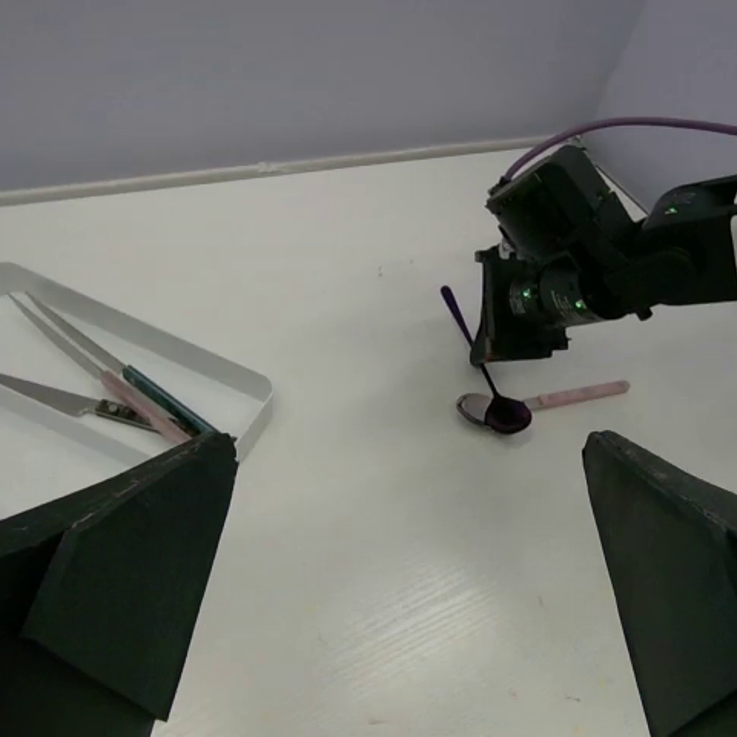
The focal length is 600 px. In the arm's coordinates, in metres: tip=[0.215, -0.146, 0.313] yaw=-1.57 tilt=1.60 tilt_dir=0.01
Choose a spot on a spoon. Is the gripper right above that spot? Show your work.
Spoon: pixel (507, 415)
Going straight down, the gripper lands at: (310, 716)
Offset right in the picture ≈ 0.148 m
Offset up in the picture ≈ 0.252 m
Picture right, in the arm's axes = (cos(yaw), sin(yaw)) = (cos(-1.57), sin(-1.57)) = (0.001, -1.000)
Picture up, in the arm's axes = (-sin(yaw), cos(yaw)) = (1.000, 0.001)
Move = offset right * picture right + offset up * picture up = 0.148 * (0.001, -1.000) + 0.252 * (1.000, 0.001) = (0.252, -0.148) m
Goal = tip + move = (0.215, -0.146) + (0.252, -0.148) = (0.467, -0.294) m
Distance to move = sqrt(0.252^2 + (-0.148)^2) = 0.292 m
Lined up (within 0.02 m)? 0.292 >= 0.02, so no
